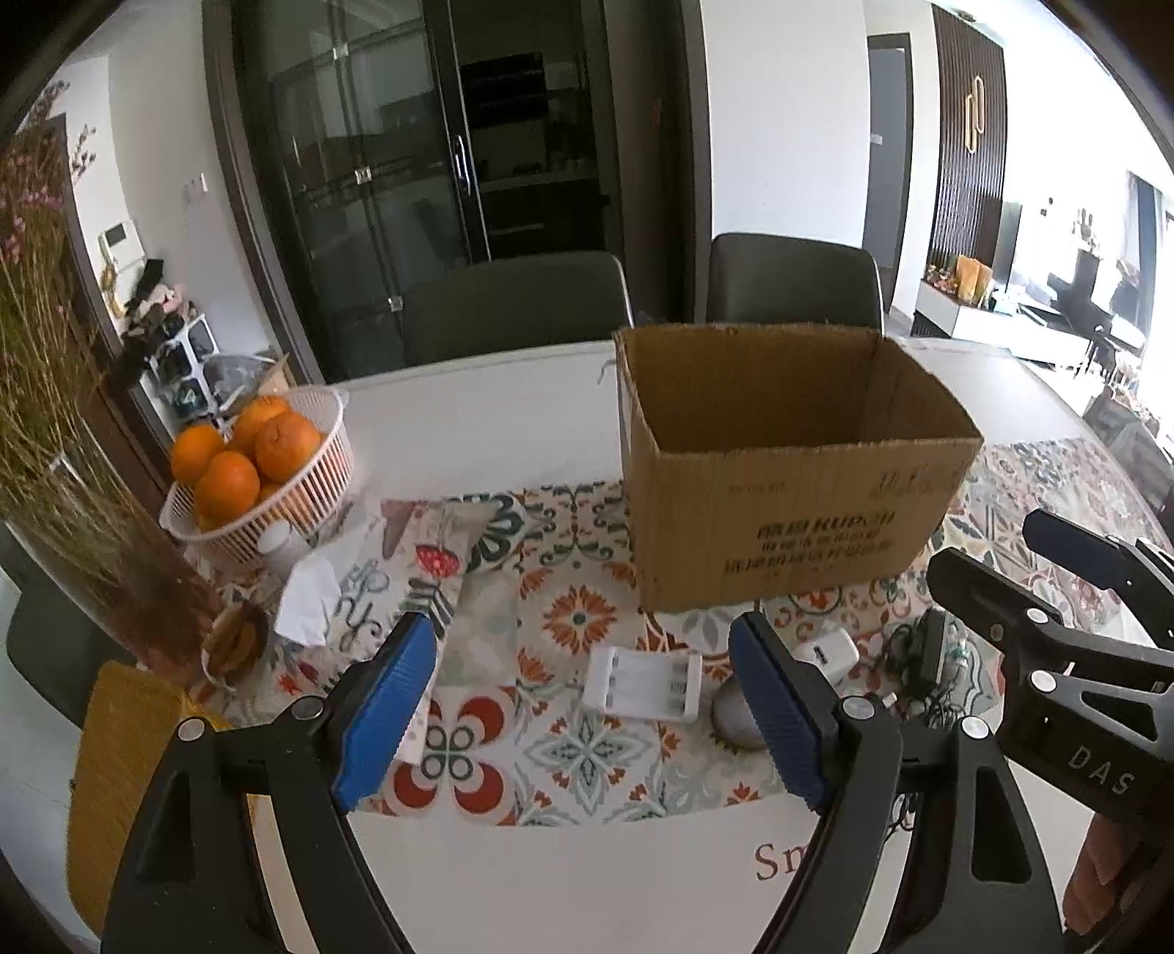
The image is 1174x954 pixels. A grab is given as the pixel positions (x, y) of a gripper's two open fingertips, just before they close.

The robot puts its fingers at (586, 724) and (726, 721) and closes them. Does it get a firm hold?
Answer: No

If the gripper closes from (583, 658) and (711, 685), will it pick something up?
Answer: Yes

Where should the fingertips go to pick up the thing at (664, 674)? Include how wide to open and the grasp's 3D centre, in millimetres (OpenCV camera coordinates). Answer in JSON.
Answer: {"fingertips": [[580, 679], [707, 693]], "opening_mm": 85, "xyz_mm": [40, 124, 278]}

